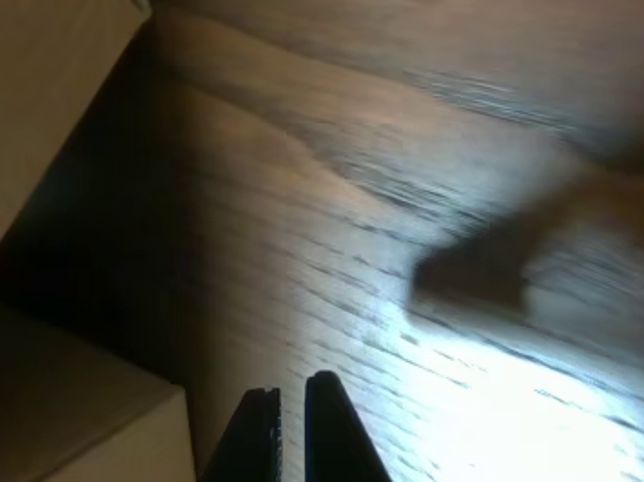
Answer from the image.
1. Need depth of the spot at x=22, y=370 from the camera. [inches] Roughly is fine.
~6in
2. Let me check the distance from the spot at x=22, y=370 to the spot at x=459, y=241. [inches] Roughly is fine.
~5in
3. Depth of the spot at x=463, y=479 from the viewer? [inches] Roughly is fine.
~5in
4. Estimate, in the real 3D scene, the distance from the spot at x=617, y=111 to the spot at x=28, y=133. [inches] Roughly is fine.
~4in
5. Quick one: depth of the spot at x=617, y=75? [inches] Roughly is fine.
~3in
6. Give me the depth of the spot at x=459, y=241. [inches] Roughly is fine.
~4in
7. Let me check the distance from the spot at x=617, y=75 to the spot at x=463, y=479. [inches] Roughly is fine.
~3in
8. Could you estimate how far the spot at x=28, y=133 is from the camera? [inches] Roughly is fine.
~4in
